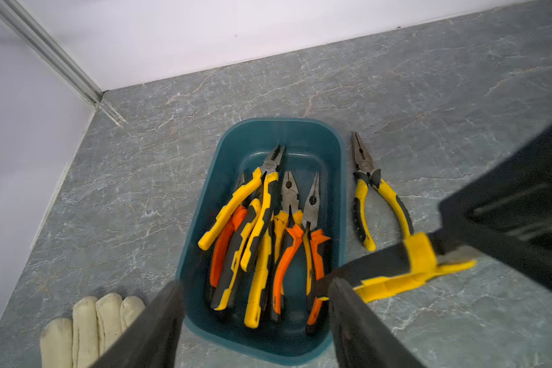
Question: To reach the dark teal storage box seen at 280,343, which way would the pliers seen at 366,173 need to slide across the image, right or left?
Answer: left

Question: After the gripper moves 40 centimeters in its pointing direction, are the fingertips beyond the point level with the pliers seen at 366,173? Answer yes or no.
Answer: Yes.

Question: If the robot picked up the dark teal storage box seen at 280,343, which way would it have to carry it in the image to reach the pliers seen at 366,173, down or up?
Answer: up

